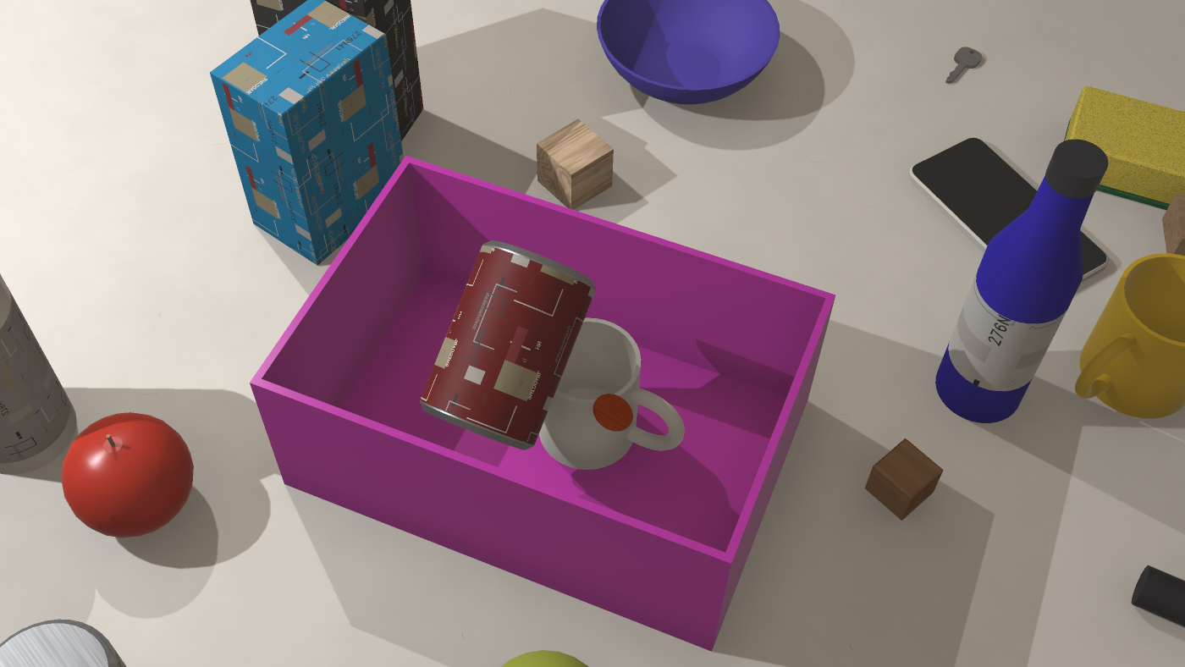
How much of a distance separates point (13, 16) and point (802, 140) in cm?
68.3

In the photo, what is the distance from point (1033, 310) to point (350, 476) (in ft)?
1.422

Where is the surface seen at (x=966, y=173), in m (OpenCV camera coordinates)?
(0.293, -0.125, 1.043)

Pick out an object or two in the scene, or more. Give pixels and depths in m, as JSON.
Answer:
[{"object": "coin", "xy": [613, 412], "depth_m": 0.814}, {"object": "cube", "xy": [575, 164], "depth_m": 0.997}]

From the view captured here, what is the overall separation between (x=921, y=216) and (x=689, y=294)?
25.0cm

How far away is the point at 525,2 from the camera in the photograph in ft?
3.830

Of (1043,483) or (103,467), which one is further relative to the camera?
(1043,483)

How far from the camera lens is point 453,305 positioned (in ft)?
3.168

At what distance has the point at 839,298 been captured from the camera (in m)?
0.979

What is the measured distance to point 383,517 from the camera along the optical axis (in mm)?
857

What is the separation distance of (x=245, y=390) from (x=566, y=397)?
0.245 meters

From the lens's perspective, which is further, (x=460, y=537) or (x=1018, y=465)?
(x=1018, y=465)

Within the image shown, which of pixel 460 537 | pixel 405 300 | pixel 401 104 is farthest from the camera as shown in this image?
pixel 401 104

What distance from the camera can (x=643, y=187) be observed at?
40.97 inches

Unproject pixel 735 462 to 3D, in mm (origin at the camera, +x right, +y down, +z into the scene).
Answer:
(96, 87, 891)

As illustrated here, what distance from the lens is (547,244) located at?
0.897 m

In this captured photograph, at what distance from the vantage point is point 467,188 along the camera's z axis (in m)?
0.885

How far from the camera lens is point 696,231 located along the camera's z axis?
101.5 cm
